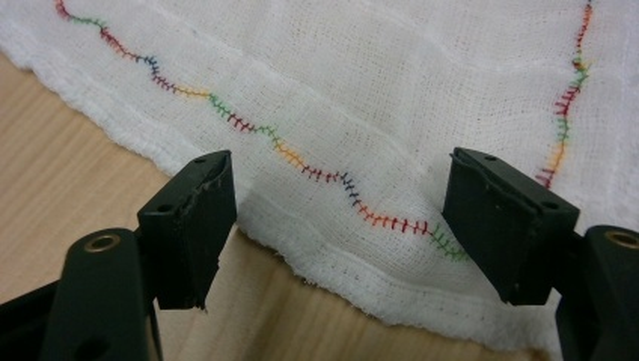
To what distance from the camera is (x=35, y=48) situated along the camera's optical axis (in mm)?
139

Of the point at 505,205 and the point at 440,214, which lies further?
the point at 440,214

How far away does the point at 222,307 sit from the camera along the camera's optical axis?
101 millimetres

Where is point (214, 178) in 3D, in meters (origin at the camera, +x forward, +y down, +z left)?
(0.084, -0.001, 0.027)

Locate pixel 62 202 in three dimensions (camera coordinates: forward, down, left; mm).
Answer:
(115, 8, 91)

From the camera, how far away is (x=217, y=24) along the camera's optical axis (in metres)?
0.14

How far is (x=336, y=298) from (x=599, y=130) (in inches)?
4.14

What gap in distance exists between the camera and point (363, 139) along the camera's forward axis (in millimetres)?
108

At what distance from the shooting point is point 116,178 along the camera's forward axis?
0.384 feet

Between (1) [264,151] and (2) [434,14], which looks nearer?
(1) [264,151]

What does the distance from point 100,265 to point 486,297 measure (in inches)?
3.66

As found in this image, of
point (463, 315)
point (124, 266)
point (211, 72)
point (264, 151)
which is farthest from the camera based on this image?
point (211, 72)

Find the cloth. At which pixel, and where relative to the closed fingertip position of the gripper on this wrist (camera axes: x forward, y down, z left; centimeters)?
(391,91), offset (0.6, -3.4, -1.6)

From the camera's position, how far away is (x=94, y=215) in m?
0.11

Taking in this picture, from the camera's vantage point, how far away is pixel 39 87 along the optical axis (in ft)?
0.43

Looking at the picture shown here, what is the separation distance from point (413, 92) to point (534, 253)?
0.07m

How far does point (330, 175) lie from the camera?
102 mm

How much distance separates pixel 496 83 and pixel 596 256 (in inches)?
3.09
